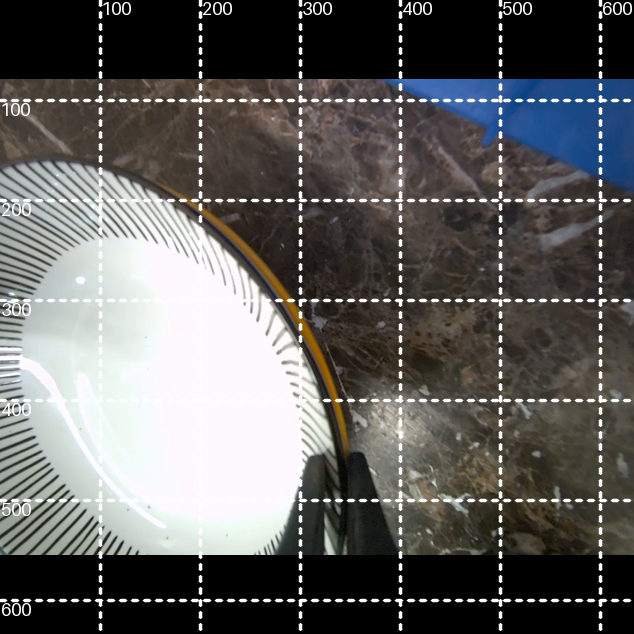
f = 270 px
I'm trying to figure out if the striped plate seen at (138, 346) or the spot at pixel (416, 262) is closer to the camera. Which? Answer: spot at pixel (416, 262)
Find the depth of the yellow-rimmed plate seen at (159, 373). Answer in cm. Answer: 13.8
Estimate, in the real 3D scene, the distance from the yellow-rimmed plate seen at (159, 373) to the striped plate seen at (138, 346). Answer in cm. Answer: 1.6
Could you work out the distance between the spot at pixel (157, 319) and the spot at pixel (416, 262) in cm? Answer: 11.7
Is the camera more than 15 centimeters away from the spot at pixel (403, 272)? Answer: nope
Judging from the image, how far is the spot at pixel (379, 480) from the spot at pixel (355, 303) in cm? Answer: 8.4
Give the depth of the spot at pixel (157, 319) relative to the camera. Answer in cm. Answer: 13.1
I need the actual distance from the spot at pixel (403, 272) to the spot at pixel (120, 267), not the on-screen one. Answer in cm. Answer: 12.3
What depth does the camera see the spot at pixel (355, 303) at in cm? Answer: 12.0
